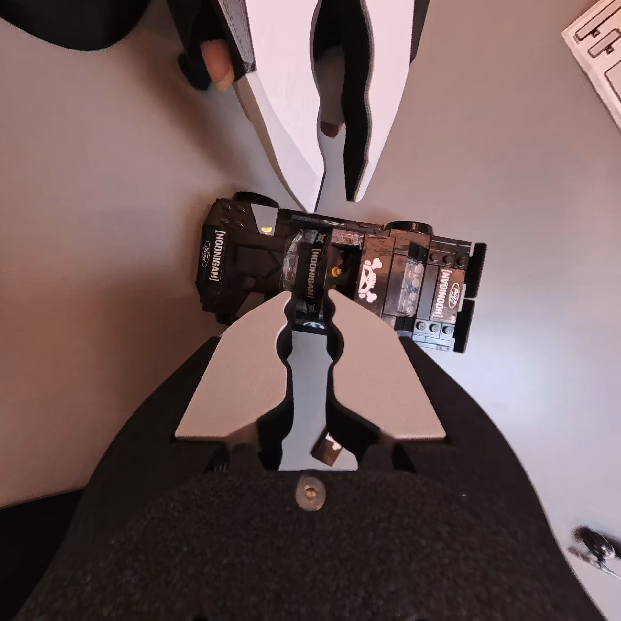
Looking at this photo, what's the depth of the surface at (548, 48) in inches?
=> 7 inches.
Verify: the surface at (330, 245) has smaller depth from the camera than the surface at (406, 378).
=> No.
Need depth of the surface at (548, 82) from the camera. I need it in inches.
=> 7 inches.
At what distance from the camera does the surface at (549, 472) appear in inches?
=> 7 inches.
distance from the surface at (50, 534) to the surface at (330, 245) in inches?
=> 10 inches.
